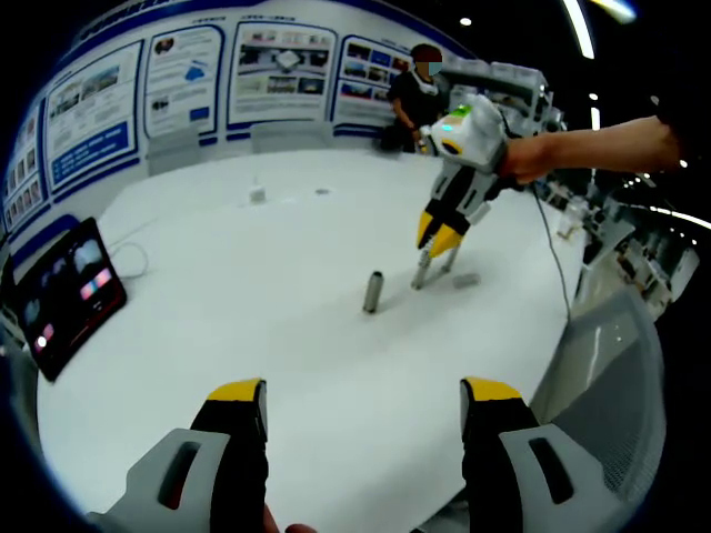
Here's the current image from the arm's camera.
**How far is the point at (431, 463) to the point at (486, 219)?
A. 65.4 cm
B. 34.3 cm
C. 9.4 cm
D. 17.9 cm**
A. 65.4 cm

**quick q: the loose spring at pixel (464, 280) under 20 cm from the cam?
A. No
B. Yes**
A. No

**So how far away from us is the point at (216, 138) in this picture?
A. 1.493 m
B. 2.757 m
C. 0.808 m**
A. 1.493 m

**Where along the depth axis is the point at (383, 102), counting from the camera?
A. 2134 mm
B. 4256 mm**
A. 2134 mm

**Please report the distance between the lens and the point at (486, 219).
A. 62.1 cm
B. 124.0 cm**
A. 62.1 cm

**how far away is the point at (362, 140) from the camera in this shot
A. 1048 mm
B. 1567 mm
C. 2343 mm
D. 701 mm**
C. 2343 mm

